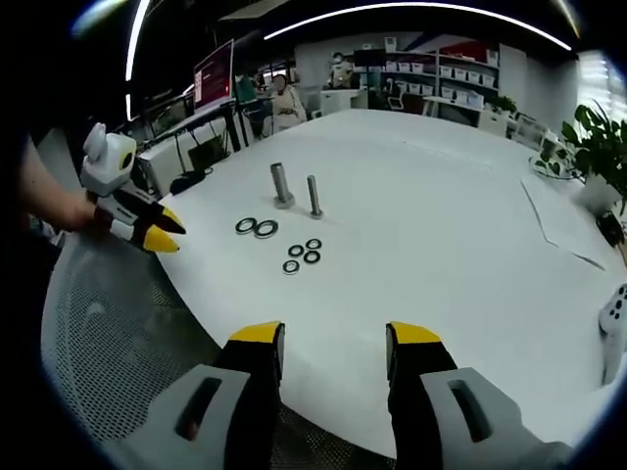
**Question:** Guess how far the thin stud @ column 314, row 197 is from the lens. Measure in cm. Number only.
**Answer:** 26.8

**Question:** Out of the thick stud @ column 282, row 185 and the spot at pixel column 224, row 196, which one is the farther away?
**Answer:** spot at pixel column 224, row 196

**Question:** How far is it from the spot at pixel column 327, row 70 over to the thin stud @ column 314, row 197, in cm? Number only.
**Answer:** 486.2

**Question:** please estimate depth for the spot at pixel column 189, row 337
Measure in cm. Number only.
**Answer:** 16.0

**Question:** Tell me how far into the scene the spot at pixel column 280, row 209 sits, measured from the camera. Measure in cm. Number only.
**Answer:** 31.5

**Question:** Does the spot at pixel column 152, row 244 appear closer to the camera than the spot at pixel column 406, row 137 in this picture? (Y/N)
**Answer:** Y

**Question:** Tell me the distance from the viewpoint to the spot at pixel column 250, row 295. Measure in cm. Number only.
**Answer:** 20.2

